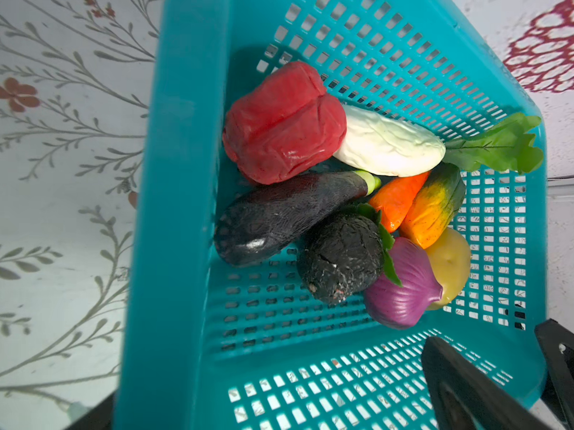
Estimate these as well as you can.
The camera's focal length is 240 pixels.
| the carrot at (392, 200) L/R | Right. |
